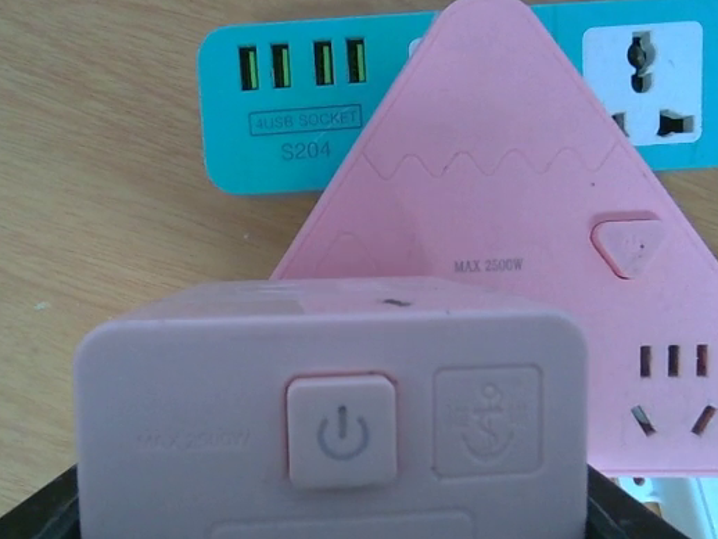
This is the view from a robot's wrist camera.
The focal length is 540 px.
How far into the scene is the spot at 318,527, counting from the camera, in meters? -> 0.06
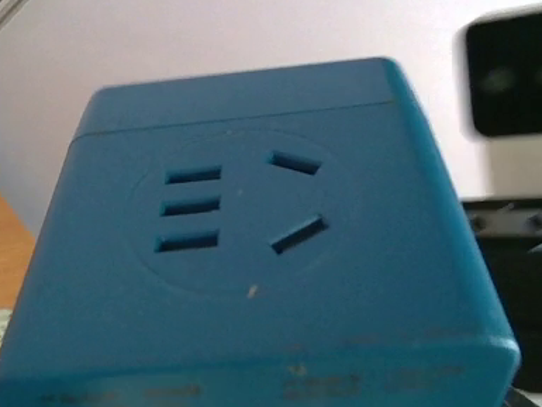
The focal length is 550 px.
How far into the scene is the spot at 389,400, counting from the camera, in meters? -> 0.06
